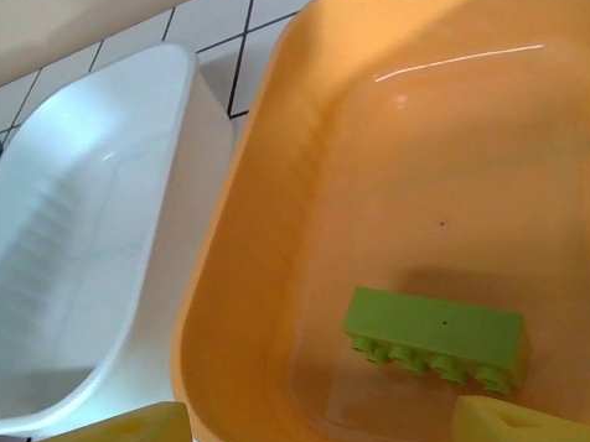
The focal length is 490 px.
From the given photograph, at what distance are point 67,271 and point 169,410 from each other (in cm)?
28.9

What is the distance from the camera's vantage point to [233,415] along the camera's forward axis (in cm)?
17.9

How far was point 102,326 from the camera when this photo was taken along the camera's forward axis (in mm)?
300

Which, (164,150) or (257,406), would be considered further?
(164,150)

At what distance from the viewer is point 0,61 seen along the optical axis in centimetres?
60.1

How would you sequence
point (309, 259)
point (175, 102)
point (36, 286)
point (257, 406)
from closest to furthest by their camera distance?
point (257, 406) < point (309, 259) < point (36, 286) < point (175, 102)

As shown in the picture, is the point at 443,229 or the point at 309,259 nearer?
the point at 443,229

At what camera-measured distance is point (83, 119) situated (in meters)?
0.368

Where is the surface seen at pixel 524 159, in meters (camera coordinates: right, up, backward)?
(0.108, 0.029, -0.227)

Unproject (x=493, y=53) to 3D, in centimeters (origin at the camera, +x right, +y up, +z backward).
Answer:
(10.8, 9.1, -26.6)

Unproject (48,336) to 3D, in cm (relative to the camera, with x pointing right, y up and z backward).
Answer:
(-15.7, -7.4, -31.2)

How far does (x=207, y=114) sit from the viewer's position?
284mm

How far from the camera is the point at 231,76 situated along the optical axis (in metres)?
0.391

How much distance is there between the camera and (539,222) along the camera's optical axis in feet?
0.681

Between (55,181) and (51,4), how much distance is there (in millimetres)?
278

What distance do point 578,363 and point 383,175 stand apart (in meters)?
0.130

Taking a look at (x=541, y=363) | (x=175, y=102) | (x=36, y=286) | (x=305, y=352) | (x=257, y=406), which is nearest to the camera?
(x=541, y=363)

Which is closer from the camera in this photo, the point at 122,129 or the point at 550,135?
the point at 550,135

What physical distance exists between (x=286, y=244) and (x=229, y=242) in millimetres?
43

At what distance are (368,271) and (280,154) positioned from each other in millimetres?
73

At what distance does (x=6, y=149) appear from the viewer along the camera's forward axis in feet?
1.112

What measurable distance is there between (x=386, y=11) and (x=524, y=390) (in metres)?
0.201

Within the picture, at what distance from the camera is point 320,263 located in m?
0.248
